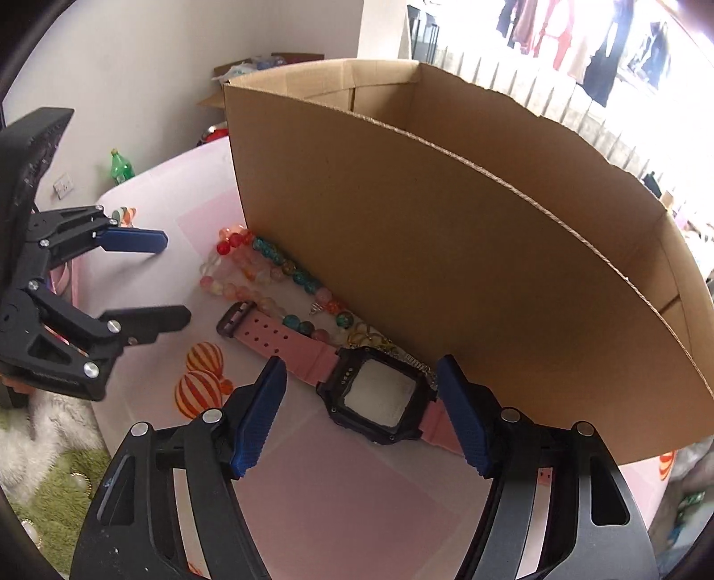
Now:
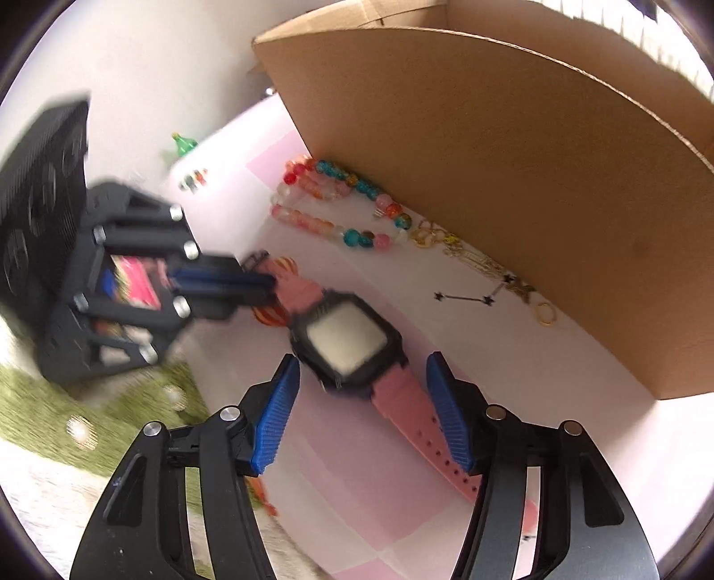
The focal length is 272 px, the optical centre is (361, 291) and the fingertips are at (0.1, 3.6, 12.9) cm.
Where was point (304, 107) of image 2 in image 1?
[253, 170]
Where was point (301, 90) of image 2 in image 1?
[256, 151]
